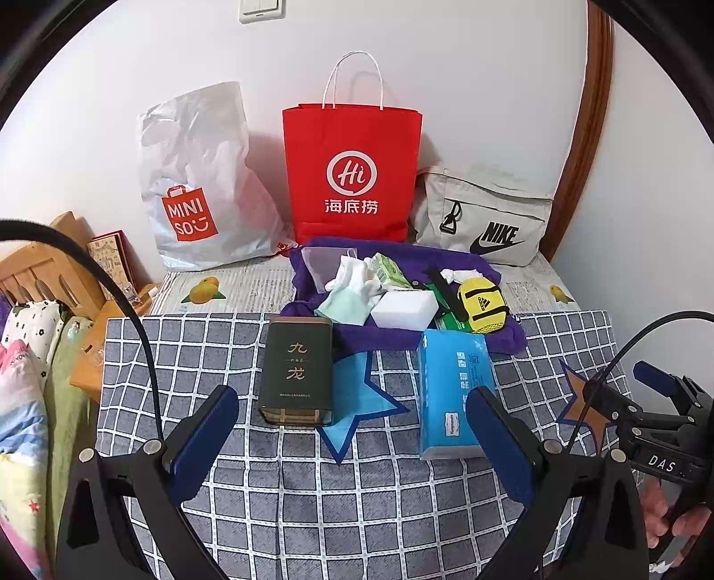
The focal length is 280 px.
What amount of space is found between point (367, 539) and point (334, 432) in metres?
0.14

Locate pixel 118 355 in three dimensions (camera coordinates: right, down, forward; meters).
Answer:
(-0.388, 0.076, 0.326)

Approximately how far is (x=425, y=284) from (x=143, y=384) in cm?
48.6

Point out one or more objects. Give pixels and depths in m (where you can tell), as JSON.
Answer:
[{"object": "white Miniso bag", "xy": [197, 188], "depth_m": 0.332}, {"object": "small yellow bag", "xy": [482, 306], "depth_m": 0.404}, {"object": "wooden headboard", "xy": [40, 277]}, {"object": "dark green tin", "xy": [298, 370], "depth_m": 0.284}, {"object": "white sponge", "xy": [404, 310], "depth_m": 0.352}, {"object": "red paper bag", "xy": [353, 174], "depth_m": 0.427}]

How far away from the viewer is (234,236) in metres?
0.42

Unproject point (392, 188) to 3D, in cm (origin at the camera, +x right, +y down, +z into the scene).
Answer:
(7.2, -21.4, 44.5)

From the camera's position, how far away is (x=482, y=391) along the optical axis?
98 mm

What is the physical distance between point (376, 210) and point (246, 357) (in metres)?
0.34

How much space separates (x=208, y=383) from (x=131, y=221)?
0.58 meters

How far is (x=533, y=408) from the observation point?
31.4 cm

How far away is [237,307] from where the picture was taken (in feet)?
1.38

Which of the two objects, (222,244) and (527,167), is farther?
(527,167)

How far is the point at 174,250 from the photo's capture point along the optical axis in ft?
1.39

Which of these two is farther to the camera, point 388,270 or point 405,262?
point 405,262

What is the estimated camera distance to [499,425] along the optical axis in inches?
3.12

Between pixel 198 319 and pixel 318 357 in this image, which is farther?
pixel 198 319

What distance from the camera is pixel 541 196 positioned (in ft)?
1.50

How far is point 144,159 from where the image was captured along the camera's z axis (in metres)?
0.28
